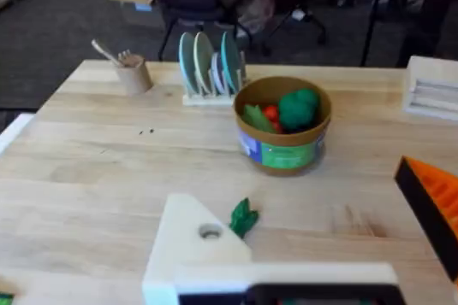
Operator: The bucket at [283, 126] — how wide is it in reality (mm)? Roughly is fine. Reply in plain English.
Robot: Side to side, the width of the bucket at [283, 126] is about 119 mm.
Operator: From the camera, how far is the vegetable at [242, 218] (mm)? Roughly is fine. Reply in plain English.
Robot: The vegetable at [242, 218] is at a depth of 402 mm.
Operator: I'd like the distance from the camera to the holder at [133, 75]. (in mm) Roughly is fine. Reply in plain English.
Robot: The holder at [133, 75] sits 608 mm from the camera.
